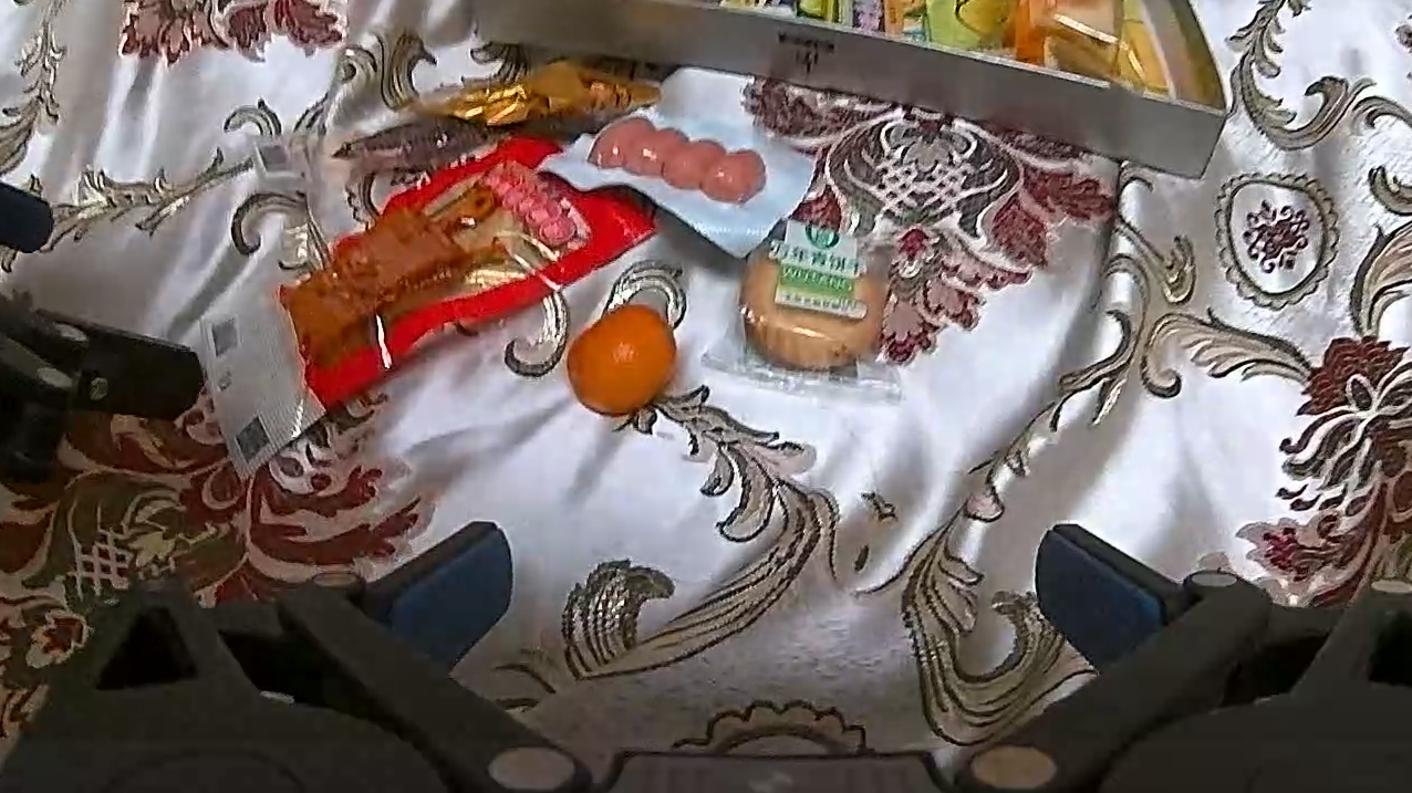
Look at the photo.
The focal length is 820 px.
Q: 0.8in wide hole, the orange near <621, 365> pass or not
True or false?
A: False.
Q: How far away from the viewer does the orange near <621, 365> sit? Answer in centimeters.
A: 25.3
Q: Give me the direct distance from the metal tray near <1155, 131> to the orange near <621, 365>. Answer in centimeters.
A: 23.8
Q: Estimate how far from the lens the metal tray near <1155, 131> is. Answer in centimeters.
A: 31.4
